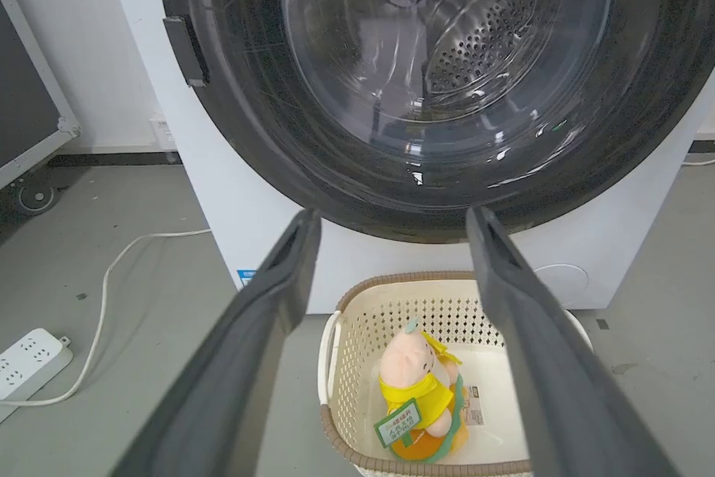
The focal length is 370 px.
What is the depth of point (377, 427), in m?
0.38
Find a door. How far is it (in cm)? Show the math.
Position in the image: (263, 132)
Opposite edges: (194, 89), (706, 89)
Size in the image = 706 - 194 = 512 px
True size ~ 47.9 cm
Depth = focal length * true size / size in the image = 370 * 47.9 / 512 = 34.6 cm
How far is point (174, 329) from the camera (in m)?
0.65
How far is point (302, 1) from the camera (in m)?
0.35
